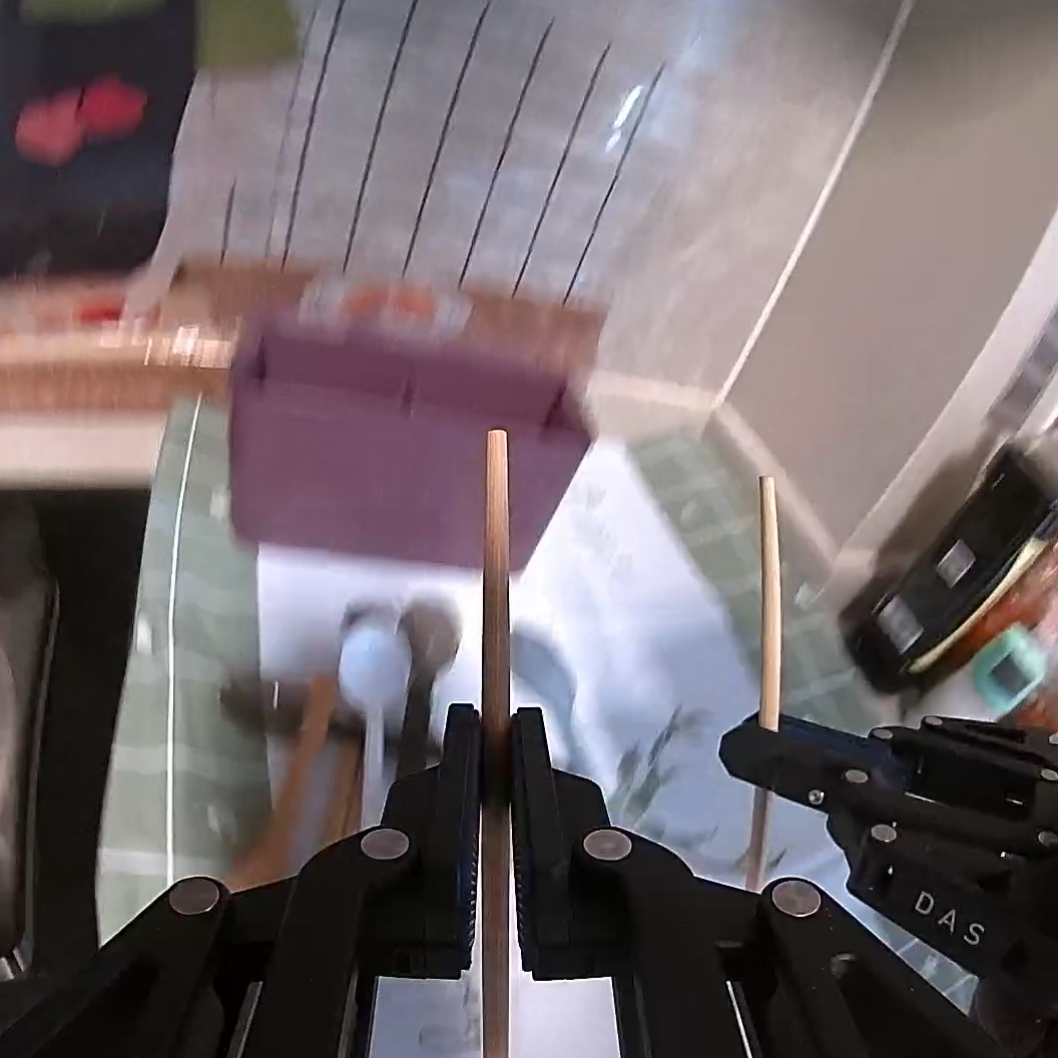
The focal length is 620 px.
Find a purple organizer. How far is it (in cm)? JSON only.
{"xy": [357, 434], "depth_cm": 28.4}
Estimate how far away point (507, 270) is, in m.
0.395
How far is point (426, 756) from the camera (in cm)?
27.7
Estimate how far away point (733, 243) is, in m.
0.412
